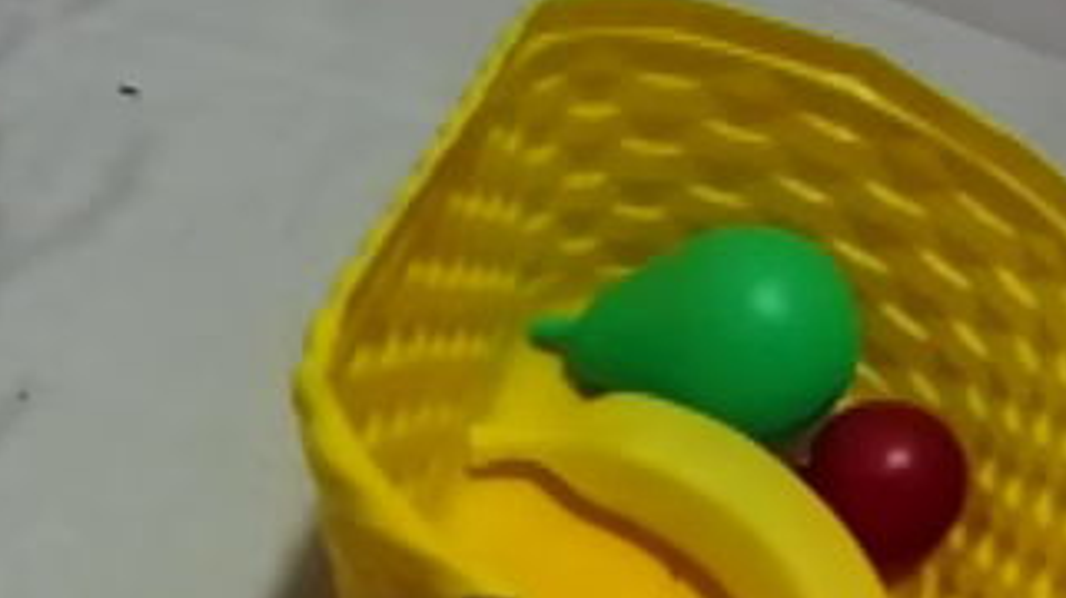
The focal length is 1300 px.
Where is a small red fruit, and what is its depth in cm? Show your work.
Location: (885, 473)
Edge pixels: (844, 409), (943, 538)
Size in the image = √((943 − 844)² + (538 − 409)²) = 163 px
Real size ≈ 4.4 cm
Depth = focal length × real size / size in the image = 1300 × 4.4 / 163 = 35.1 cm
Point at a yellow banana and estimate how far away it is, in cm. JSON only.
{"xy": [652, 460], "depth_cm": 33.0}
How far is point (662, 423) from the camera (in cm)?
33.5
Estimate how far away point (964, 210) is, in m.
0.345
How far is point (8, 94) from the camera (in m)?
0.421
